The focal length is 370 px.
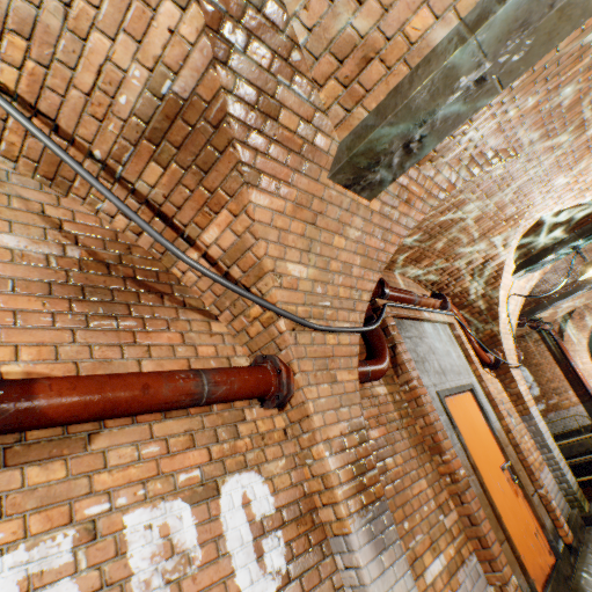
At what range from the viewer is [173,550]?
1.70 meters

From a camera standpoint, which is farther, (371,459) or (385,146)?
(371,459)

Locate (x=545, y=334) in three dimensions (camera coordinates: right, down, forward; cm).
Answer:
(955, 149, 1403)

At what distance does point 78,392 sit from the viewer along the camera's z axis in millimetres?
1606

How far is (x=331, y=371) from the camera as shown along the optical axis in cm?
272

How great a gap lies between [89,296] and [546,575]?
526cm

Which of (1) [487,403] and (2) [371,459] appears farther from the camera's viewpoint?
(1) [487,403]

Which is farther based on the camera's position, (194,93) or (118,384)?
(194,93)

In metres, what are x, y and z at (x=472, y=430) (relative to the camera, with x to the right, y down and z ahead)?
(2.19, 1.67, 4.50)

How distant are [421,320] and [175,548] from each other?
4.16 metres

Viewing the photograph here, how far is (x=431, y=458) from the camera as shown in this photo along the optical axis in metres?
3.65

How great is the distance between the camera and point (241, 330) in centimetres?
263

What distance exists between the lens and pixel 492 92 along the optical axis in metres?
2.36

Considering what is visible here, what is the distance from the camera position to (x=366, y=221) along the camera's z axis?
9.90ft

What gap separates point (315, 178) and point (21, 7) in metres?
1.61

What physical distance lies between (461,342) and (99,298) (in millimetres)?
5205

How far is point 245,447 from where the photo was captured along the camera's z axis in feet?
7.40

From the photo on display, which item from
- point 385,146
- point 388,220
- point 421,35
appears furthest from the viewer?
point 388,220

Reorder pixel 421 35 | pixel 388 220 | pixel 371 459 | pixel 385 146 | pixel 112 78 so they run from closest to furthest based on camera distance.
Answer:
pixel 112 78 → pixel 421 35 → pixel 385 146 → pixel 371 459 → pixel 388 220

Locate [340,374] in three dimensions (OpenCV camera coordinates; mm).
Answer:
(336, 602, 2775)

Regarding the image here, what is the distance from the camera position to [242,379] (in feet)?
7.44

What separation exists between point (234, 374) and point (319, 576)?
130cm

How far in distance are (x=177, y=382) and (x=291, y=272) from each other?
3.33ft
